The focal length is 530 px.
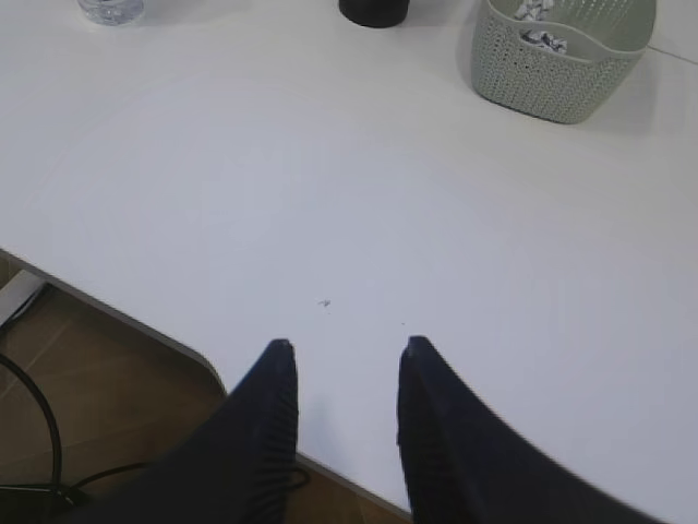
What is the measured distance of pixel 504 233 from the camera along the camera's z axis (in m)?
0.437

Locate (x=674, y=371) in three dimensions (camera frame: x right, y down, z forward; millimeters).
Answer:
(226, 91, 376)

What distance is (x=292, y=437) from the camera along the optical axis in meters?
0.107

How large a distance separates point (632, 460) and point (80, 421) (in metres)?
1.052

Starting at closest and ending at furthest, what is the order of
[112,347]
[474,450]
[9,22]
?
1. [474,450]
2. [9,22]
3. [112,347]

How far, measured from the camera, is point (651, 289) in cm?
41.7

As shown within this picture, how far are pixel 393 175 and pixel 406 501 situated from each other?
25.8 centimetres

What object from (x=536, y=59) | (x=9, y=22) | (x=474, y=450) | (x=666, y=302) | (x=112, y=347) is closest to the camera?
(x=474, y=450)

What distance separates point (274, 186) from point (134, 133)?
0.132m

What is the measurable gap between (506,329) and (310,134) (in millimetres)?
238

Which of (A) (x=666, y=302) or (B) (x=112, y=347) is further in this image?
(B) (x=112, y=347)

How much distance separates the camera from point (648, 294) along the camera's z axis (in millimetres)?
414

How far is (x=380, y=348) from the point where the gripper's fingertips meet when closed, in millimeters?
248

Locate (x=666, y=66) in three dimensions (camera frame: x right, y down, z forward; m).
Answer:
(0.358, -0.198, 0.611)

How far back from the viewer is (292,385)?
0.104m

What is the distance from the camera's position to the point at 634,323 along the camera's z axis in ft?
1.301

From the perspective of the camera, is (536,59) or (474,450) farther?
(536,59)

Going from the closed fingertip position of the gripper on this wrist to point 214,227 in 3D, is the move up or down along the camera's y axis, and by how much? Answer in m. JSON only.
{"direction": "up", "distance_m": 0.035}

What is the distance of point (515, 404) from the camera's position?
1.146ft

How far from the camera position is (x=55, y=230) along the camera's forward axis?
394mm

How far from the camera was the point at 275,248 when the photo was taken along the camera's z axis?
15.90 inches

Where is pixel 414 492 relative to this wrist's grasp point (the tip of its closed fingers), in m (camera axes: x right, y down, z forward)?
(0.013, 0.022, -0.020)

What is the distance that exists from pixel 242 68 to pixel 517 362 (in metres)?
0.372

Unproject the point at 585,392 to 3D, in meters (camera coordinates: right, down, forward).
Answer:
(0.156, 0.101, 0.359)

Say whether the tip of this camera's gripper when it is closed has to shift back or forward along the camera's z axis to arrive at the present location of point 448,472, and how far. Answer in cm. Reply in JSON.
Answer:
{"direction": "back", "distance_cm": 4.9}

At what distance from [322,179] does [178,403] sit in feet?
2.733

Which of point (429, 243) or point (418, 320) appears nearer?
point (418, 320)
